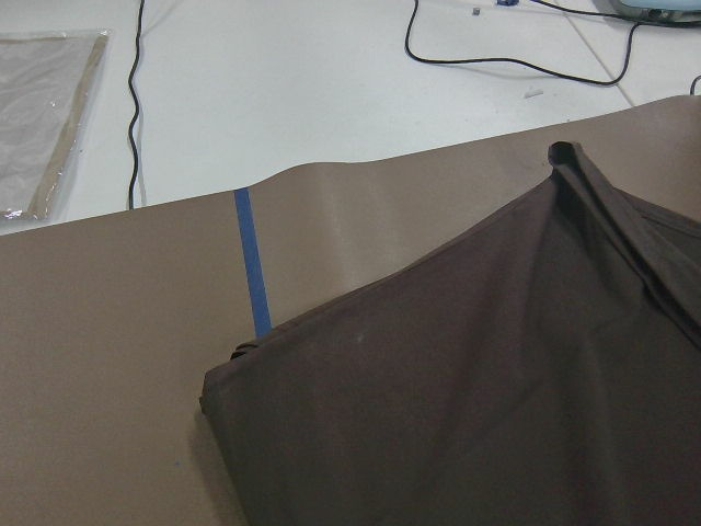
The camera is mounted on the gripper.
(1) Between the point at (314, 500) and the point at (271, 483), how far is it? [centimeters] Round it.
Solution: 2
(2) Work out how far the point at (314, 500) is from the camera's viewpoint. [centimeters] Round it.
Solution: 24
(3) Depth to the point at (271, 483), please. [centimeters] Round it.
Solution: 25
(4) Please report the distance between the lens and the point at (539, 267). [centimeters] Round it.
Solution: 32
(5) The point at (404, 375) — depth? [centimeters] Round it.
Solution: 28
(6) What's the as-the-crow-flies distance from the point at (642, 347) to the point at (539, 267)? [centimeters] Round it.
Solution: 7
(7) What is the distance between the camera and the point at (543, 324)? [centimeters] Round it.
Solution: 30
